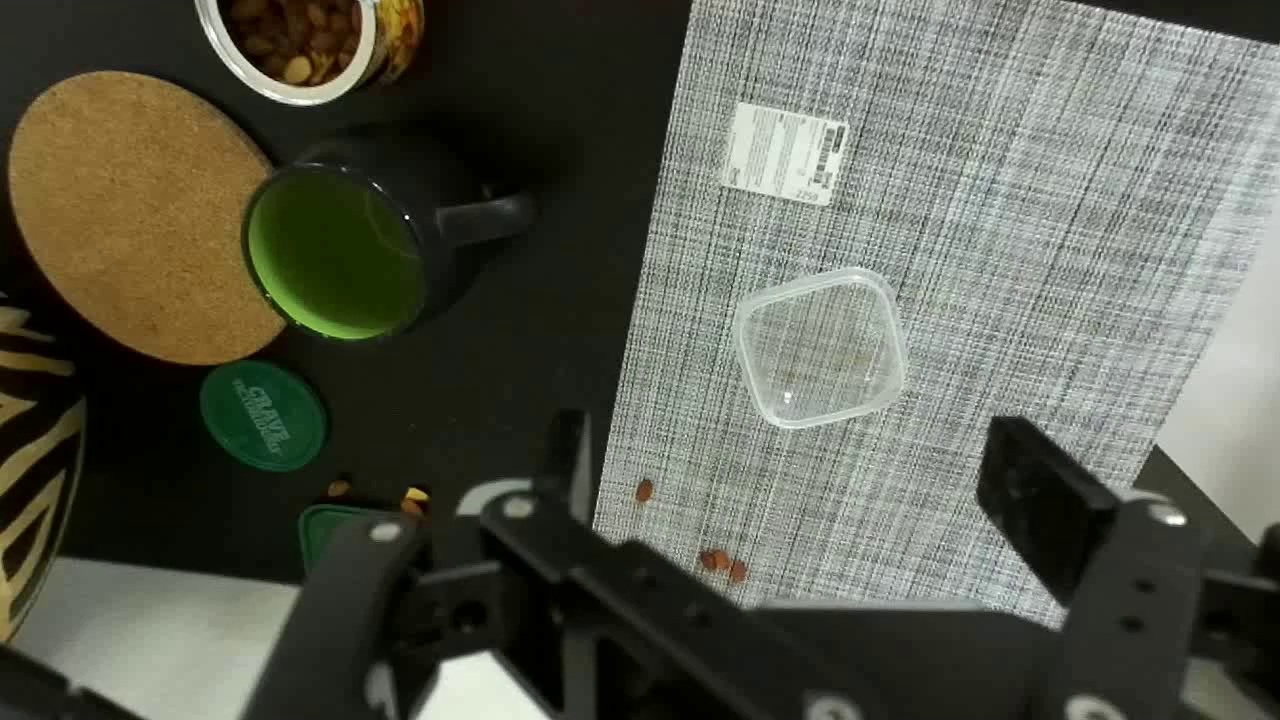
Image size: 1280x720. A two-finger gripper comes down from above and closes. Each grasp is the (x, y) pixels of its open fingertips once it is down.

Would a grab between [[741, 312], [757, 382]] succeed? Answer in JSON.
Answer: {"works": false, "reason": "too_narrow"}

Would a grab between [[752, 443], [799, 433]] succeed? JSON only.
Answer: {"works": false, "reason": "misses"}

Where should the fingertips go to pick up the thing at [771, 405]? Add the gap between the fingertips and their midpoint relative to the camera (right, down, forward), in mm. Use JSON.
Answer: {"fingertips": [[728, 365], [778, 354]], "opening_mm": 31, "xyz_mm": [66, -2, 447]}

